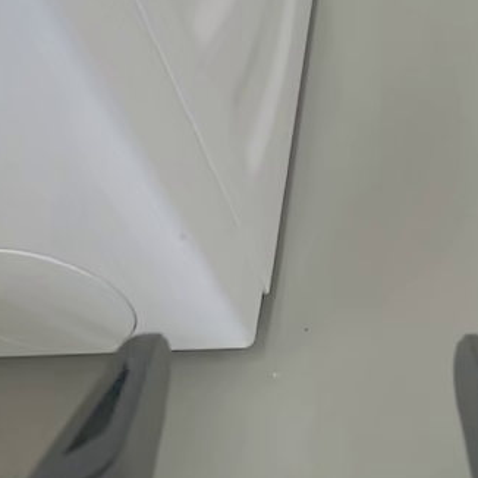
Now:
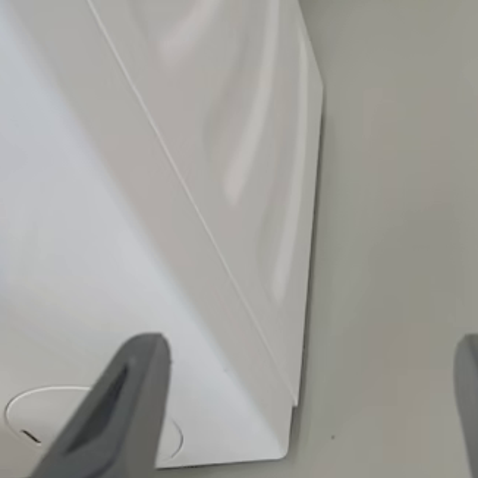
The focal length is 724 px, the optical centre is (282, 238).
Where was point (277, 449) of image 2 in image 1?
[244, 337]
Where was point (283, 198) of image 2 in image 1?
[266, 60]
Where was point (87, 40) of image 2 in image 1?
out of view
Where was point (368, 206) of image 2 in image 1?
[362, 82]
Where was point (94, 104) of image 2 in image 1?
out of view
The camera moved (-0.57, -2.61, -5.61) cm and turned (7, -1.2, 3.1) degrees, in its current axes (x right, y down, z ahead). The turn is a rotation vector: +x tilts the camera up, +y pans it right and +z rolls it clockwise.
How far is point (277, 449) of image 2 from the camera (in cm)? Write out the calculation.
In image 1: (244, 337)
Lens distortion: small
Without the rotation = (244, 337) rotated by (-7, 1.2, -3.1) degrees = (266, 431)
Parallax in y = 431 - 449 = -18 px
Pixels from centre = 431 - 238 = 193 px
Depth = (focal length * move down - pixels from centre * move ahead) / parallax = (724 * (-2.61) - 193 * (-5.61)) / (-18) = (-1889.64 - (-1082.73)) / (-18) = -806.91 / (-18) = 44.8 cm
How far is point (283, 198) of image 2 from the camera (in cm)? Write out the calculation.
In image 1: (266, 60)
Lens distortion: small
Without the rotation = (266, 60) rotated by (-7, 1.2, -3.1) degrees = (274, 152)
Parallax in y = 152 - 198 = -46 px
Pixels from centre = 152 - 238 = -86 px
Depth = (focal length * move down - pixels from centre * move ahead) / parallax = (724 * (-2.61) - (-86) * (-5.61)) / (-46) = (-1889.64 - 482.46) / (-46) = -2372.1 / (-46) = 51.6 cm
